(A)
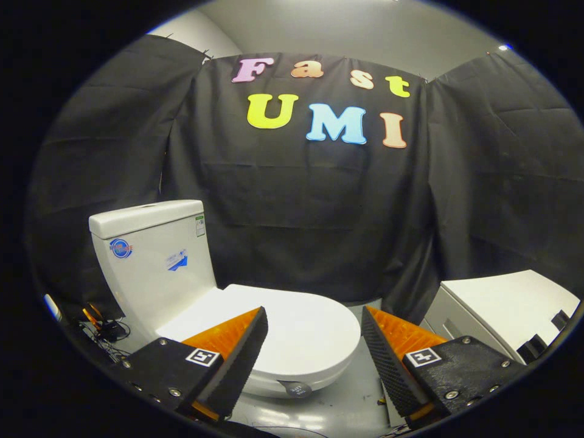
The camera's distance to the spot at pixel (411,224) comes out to 105 cm.
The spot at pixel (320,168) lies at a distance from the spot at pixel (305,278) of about 73 cm.
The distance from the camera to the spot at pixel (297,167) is 107 cm.
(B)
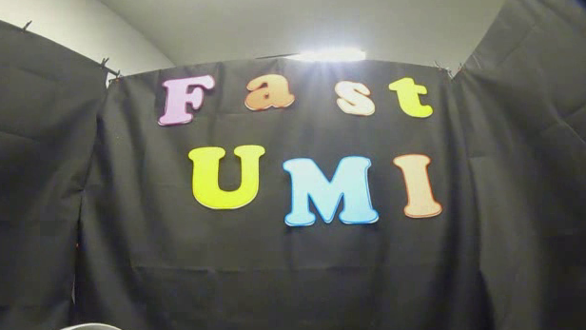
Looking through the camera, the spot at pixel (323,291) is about 100 cm away.
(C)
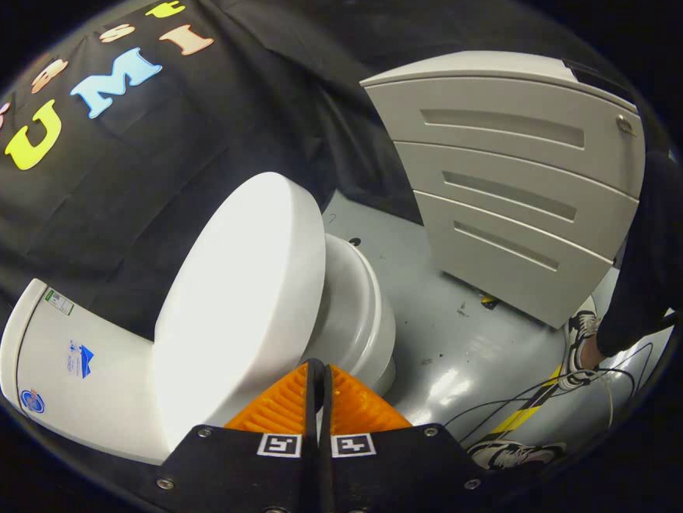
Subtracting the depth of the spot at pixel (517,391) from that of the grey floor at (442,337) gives 17 cm.
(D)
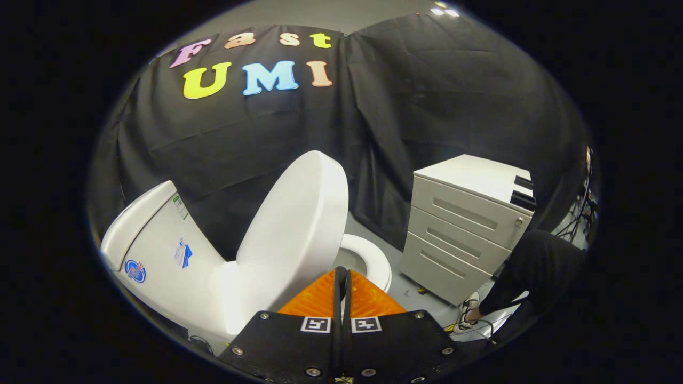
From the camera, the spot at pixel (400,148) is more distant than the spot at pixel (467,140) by 33 cm.
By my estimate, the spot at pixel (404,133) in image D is 98 cm from the camera.
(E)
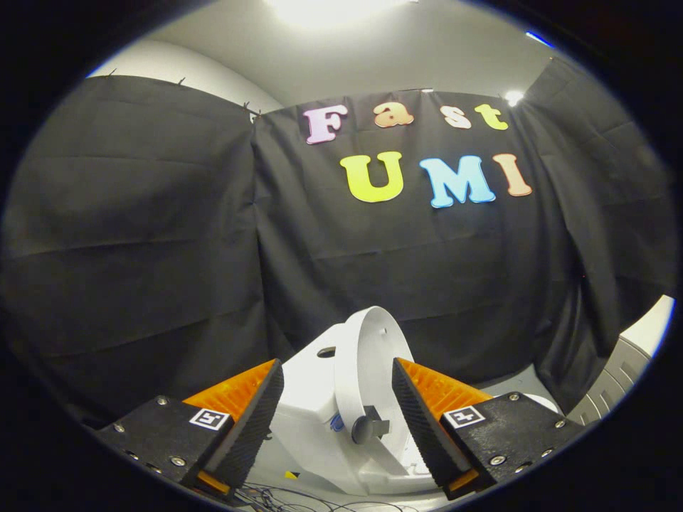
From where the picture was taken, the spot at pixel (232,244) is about 100 cm away.
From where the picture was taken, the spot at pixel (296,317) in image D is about 7 cm away.
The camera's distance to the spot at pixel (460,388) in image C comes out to 40 cm.
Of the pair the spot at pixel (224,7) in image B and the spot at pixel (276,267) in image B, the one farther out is the spot at pixel (224,7) in image B.
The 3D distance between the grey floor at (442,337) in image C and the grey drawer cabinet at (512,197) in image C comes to 36 cm.
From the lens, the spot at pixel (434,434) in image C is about 6 cm away.
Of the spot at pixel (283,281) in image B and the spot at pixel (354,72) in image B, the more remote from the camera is the spot at pixel (354,72) in image B.
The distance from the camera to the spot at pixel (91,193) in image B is 120 cm.
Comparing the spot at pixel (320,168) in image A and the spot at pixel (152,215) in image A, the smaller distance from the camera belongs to the spot at pixel (152,215) in image A.
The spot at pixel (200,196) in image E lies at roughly 88 cm from the camera.
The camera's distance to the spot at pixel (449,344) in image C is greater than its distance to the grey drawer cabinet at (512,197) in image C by 21 cm.
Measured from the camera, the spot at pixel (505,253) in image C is 36 cm away.
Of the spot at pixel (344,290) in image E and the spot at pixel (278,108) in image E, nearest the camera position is the spot at pixel (344,290) in image E.
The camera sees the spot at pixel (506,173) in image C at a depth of 25 cm.
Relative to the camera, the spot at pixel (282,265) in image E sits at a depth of 110 cm.
